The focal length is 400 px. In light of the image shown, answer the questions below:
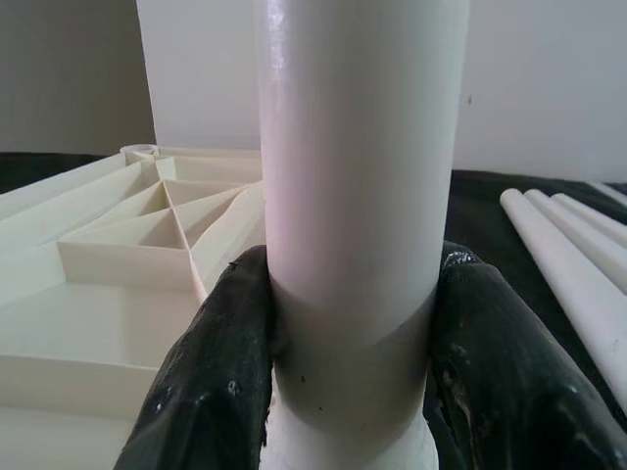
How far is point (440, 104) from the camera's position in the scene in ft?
0.202

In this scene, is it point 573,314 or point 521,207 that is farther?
point 521,207

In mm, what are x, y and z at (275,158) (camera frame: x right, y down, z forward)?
(-6, -12, 66)

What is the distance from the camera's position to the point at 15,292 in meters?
0.233

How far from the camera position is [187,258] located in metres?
0.252

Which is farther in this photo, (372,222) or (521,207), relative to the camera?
(521,207)

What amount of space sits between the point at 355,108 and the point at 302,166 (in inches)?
0.48

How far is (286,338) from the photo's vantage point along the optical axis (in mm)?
77

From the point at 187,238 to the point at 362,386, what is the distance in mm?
237

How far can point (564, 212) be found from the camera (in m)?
0.391

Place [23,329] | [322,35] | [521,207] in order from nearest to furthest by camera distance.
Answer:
1. [322,35]
2. [23,329]
3. [521,207]

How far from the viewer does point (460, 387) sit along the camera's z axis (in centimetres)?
6.1

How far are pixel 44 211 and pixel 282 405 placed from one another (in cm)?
30.6

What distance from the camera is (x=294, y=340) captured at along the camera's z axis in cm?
7.5

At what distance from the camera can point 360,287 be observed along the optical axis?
0.067 m

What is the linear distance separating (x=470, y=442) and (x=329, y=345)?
0.027 metres

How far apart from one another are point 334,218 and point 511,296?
0.106 ft

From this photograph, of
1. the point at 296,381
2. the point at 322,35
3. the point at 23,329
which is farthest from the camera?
the point at 23,329

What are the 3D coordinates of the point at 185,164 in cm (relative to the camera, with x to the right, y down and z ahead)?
(-15.8, -8.1, 48.8)

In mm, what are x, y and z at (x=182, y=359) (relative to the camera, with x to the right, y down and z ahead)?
(-20, 20, 60)

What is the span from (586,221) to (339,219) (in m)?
0.398

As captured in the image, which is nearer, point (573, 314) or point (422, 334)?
point (422, 334)

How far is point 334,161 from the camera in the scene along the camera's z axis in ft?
0.199
